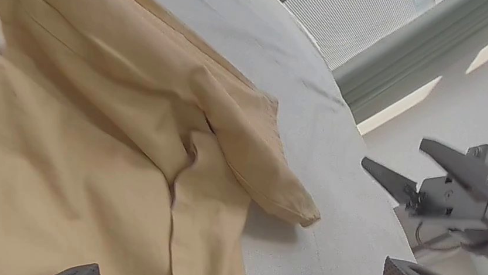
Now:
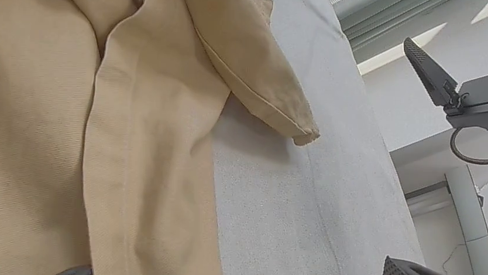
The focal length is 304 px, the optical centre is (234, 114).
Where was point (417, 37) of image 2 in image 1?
[417, 91]
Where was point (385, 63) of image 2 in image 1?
[386, 120]
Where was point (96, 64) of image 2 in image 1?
[170, 201]
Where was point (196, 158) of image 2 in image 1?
[234, 254]
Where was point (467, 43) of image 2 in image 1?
[464, 91]
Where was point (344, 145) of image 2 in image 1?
[347, 215]
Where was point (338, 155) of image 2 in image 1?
[341, 226]
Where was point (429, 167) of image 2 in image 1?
hidden
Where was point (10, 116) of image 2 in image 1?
[123, 241]
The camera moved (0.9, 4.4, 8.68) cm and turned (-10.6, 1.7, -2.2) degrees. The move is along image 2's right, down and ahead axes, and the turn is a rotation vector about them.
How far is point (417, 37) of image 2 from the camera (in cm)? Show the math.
Same point in image 1: (417, 91)
Lens distortion: too large to triangulate
Estimated depth ≈ 180.9 cm
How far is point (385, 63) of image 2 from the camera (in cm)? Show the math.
Same point in image 1: (386, 120)
Lens distortion: too large to triangulate
Estimated depth ≈ 193.3 cm
